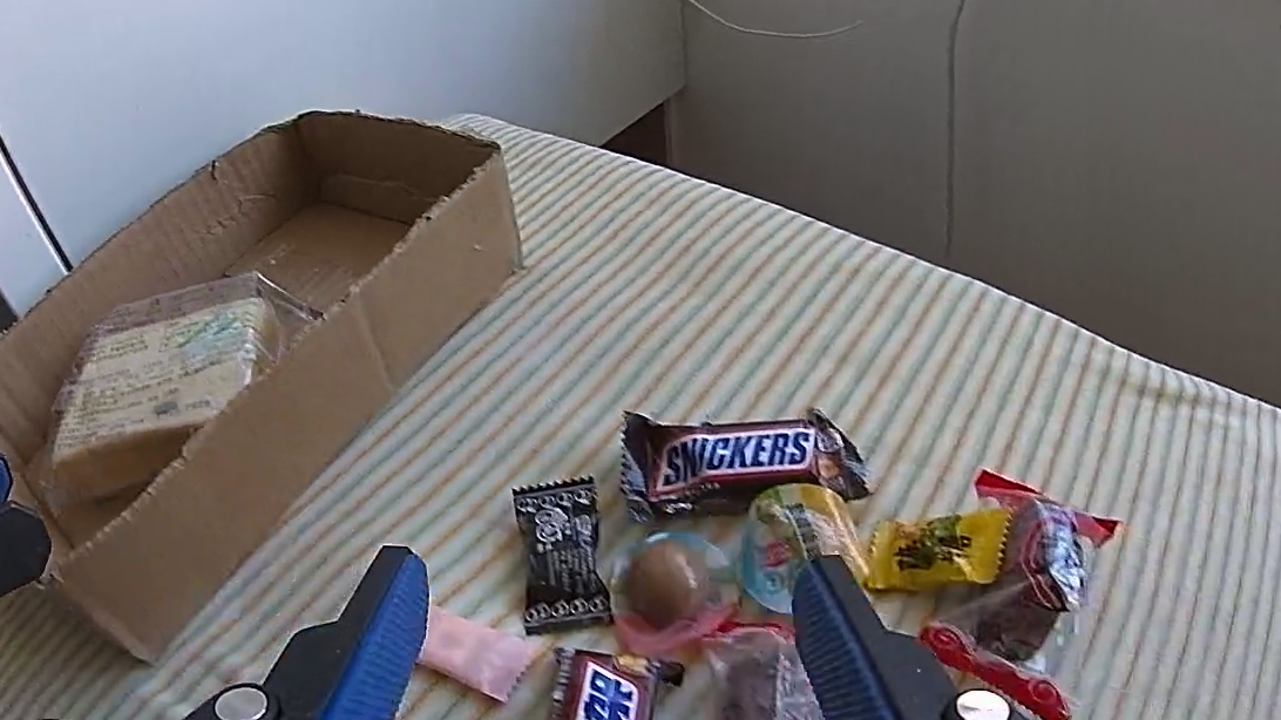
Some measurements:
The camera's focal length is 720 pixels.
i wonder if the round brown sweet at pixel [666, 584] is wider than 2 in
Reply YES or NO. NO
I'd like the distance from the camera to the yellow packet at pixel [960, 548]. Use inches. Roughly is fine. 8
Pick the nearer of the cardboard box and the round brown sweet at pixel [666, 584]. round brown sweet
